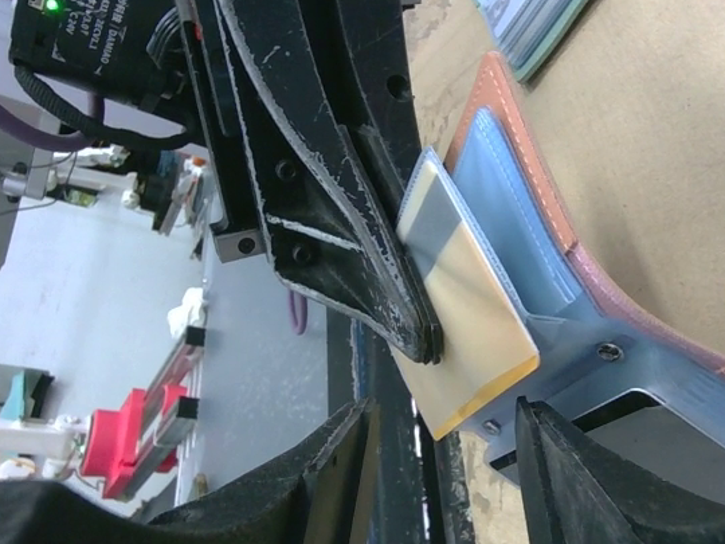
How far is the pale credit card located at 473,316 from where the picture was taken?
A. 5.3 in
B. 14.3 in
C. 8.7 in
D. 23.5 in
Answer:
A
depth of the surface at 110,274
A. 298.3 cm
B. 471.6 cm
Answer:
A
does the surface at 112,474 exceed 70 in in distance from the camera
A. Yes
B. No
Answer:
B
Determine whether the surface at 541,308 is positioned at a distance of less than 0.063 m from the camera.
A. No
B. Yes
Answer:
A
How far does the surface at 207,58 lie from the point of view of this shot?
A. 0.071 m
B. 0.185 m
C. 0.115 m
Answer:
B
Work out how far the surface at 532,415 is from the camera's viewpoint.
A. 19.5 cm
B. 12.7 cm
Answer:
B
